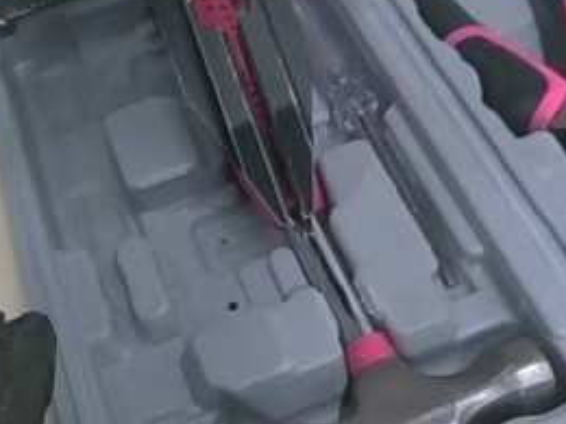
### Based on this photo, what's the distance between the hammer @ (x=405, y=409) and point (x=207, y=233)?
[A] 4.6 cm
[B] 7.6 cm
B

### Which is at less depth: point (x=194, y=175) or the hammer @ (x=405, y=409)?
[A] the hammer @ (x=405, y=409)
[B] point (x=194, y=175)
A

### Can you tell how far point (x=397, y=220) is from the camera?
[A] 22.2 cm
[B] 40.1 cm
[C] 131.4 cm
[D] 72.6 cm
A

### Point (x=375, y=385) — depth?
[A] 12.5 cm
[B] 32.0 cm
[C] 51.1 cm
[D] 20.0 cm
D

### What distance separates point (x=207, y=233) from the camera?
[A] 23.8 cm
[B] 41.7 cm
A

